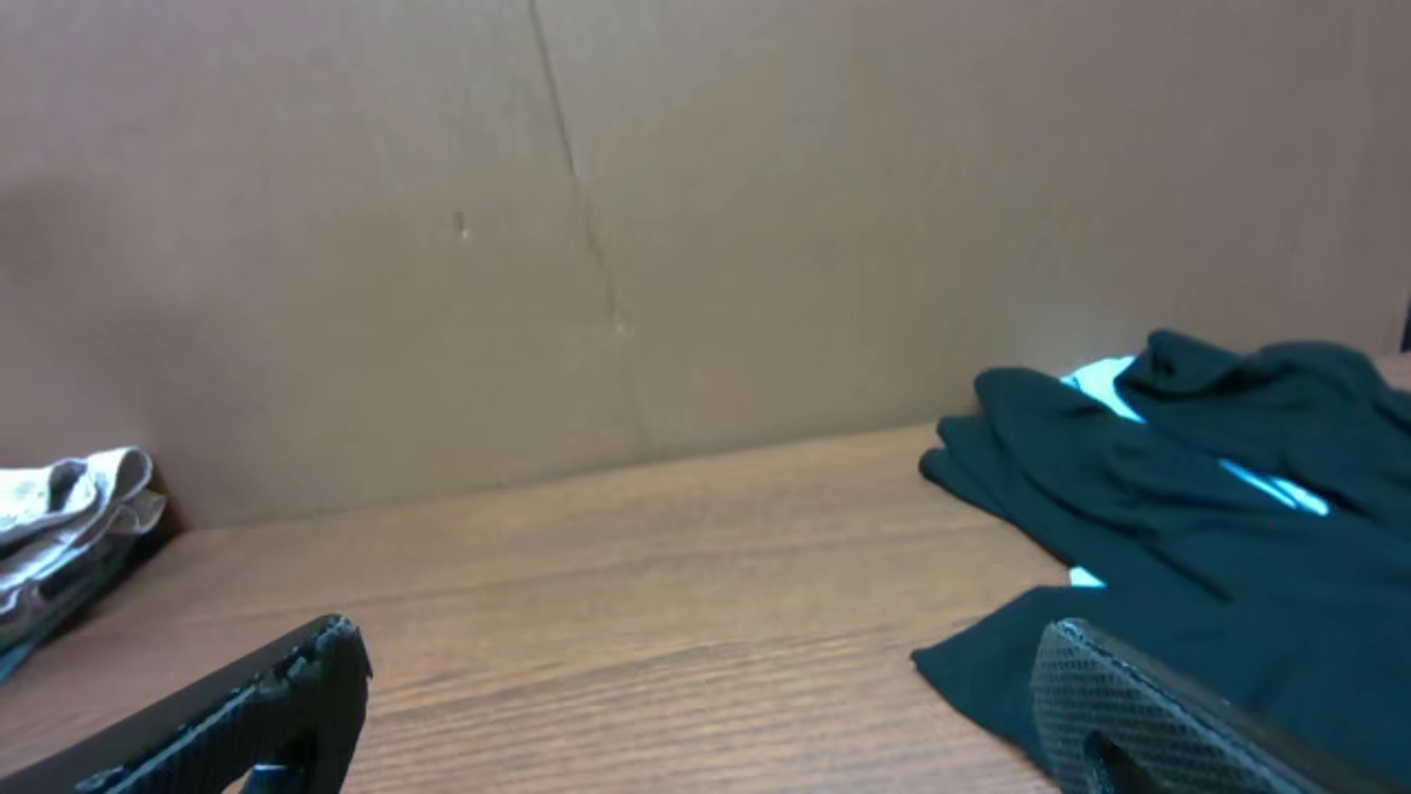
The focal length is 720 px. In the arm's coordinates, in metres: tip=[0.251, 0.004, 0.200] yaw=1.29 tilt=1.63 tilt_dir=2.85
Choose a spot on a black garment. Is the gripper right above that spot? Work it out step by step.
Black garment: pixel (1257, 594)
Where the gripper would land: below the image
Gap right in the image: about 0.228 m
Gap up in the image: about 0.203 m
Image right, in the arm's axes = (cos(yaw), sin(yaw)) = (cos(1.29), sin(1.29)) = (0.277, 0.961)
Image up, in the arm's axes = (-sin(yaw), cos(yaw)) = (-0.961, 0.277)
Move = gap right * image right + gap up * image up = 0.228 * (0.277, 0.961) + 0.203 * (-0.961, 0.277) = (-0.132, 0.275) m
Target = tip + move = (0.251, 0.004) + (-0.132, 0.275) = (0.119, 0.279) m
Distance to move = sqrt((-0.132)^2 + 0.275^2) = 0.305 m
Lined up (within 0.02 m)? 0.305 >= 0.02, so no
